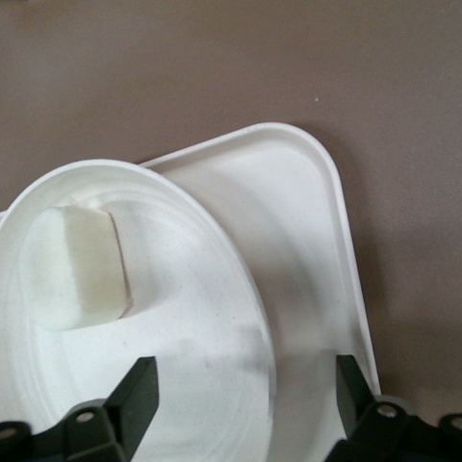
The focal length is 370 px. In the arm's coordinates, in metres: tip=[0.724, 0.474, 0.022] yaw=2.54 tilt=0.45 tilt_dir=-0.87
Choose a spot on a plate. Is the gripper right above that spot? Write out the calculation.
Plate: pixel (196, 318)
Going straight down, the gripper lands at: (261, 357)
Gap right in the picture ≈ -0.037 m
Gap up in the picture ≈ 0.016 m
Picture right, in the arm's axes = (cos(yaw), sin(yaw)) = (cos(2.54), sin(2.54)) = (-0.824, 0.566)
Picture up, in the arm's axes = (-sin(yaw), cos(yaw)) = (-0.566, -0.824)
Move = gap right × picture right + gap up × picture up = -0.037 × (-0.824, 0.566) + 0.016 × (-0.566, -0.824) = (0.021, -0.034) m
New position = tip + move = (0.724, 0.474) + (0.021, -0.034) = (0.745, 0.440) m
Distance to move = √(0.021² + (-0.034)²) = 0.040 m
Lined up (within 0.02 m)? 0.040 ≥ 0.02, so no
